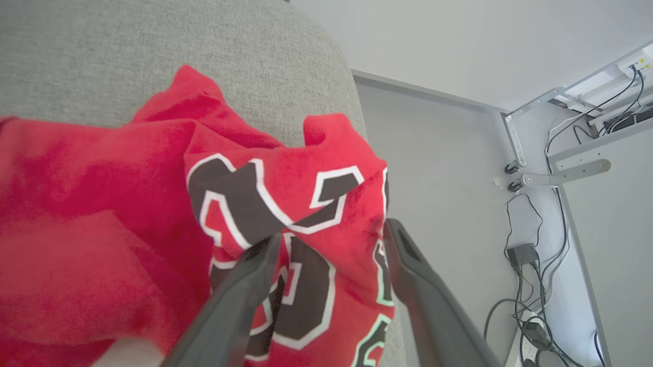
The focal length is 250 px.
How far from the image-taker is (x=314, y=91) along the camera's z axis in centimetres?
25.5

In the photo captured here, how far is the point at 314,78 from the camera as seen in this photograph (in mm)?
264

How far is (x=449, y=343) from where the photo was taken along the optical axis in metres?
0.06

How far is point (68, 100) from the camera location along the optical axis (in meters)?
0.15

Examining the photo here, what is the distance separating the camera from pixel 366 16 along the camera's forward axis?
480mm

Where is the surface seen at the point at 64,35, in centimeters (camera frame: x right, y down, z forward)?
(-18.2, -11.7, 16.4)

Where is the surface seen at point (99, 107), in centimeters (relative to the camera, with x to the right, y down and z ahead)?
(-14.5, -6.1, 15.6)

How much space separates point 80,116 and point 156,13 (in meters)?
0.12

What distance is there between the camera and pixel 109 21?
0.18m

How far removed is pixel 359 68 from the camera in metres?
0.61

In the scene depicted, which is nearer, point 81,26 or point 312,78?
point 81,26

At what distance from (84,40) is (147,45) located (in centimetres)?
4.0

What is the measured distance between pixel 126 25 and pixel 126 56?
0.114ft

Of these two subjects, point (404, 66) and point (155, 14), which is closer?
point (155, 14)

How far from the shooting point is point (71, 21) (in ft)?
0.56

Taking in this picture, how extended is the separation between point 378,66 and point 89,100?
594 mm

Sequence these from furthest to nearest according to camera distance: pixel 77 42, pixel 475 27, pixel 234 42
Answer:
pixel 475 27
pixel 234 42
pixel 77 42

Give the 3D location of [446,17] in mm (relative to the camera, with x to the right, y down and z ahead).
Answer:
(250, -388, 515)

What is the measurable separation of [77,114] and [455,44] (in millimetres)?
713

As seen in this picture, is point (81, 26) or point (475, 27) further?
point (475, 27)

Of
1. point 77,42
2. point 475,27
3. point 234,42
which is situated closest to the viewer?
point 77,42

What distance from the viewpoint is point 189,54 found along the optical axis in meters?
0.20

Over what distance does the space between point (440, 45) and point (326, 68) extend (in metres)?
0.46
